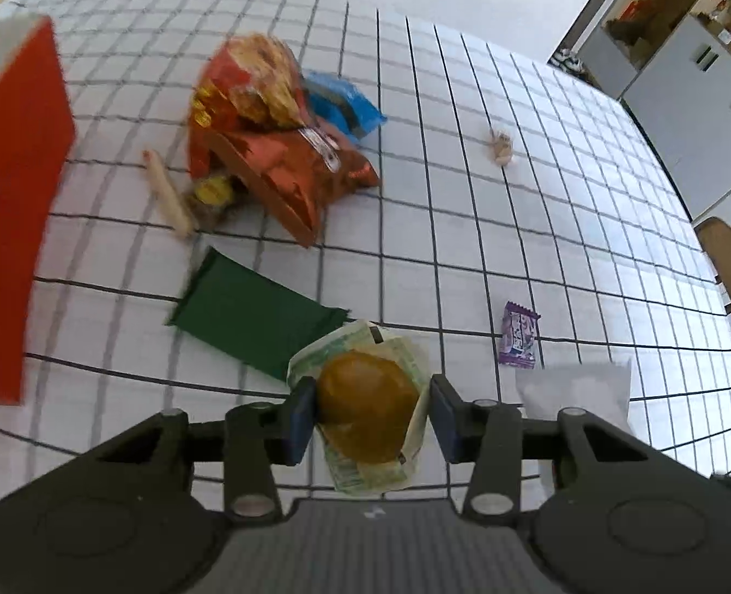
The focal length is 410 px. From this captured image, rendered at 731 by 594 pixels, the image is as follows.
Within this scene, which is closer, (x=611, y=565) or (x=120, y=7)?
(x=611, y=565)

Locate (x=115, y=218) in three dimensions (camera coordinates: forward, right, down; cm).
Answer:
(21.6, -15.6, -4.8)

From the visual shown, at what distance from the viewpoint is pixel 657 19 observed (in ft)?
5.688

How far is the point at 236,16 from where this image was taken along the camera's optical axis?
339mm

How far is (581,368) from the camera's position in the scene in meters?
0.262

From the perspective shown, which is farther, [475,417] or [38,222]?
[38,222]

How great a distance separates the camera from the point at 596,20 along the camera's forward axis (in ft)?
6.637

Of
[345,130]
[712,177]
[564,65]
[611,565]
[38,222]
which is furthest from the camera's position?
[564,65]

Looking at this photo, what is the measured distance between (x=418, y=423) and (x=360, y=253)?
0.140 meters

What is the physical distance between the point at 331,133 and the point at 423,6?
1.018m

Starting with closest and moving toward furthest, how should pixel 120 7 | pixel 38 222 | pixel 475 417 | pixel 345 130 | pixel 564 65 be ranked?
1. pixel 475 417
2. pixel 38 222
3. pixel 345 130
4. pixel 120 7
5. pixel 564 65

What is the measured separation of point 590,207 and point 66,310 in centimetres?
43.4

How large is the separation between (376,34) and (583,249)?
0.313 m

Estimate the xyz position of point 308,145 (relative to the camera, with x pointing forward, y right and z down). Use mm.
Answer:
(206, -31, -81)

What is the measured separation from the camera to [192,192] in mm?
215

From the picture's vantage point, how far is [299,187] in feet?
0.677

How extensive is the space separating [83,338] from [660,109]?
260.6cm

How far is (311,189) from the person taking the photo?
208 millimetres

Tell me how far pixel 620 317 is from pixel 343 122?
0.273 meters

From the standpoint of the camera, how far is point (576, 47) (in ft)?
7.417

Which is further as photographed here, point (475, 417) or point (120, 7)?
point (120, 7)

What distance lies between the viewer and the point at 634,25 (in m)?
1.860

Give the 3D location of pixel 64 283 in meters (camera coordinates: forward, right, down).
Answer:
(0.190, -0.176, -0.007)
